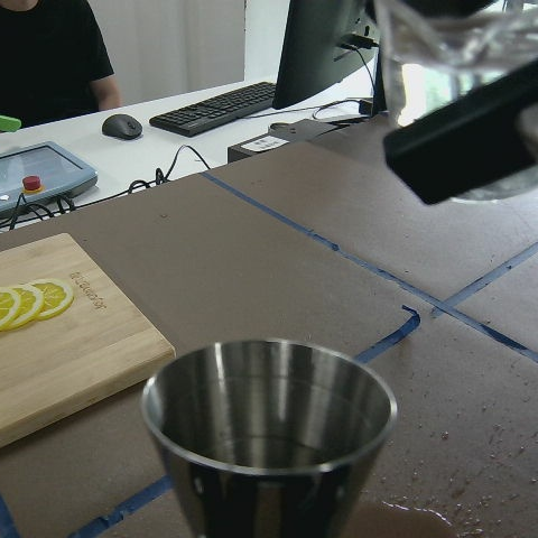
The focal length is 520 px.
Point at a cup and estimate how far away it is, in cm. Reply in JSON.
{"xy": [271, 430], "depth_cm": 13.4}
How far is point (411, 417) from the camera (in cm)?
37.6
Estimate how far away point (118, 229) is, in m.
0.62
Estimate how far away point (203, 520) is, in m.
0.10
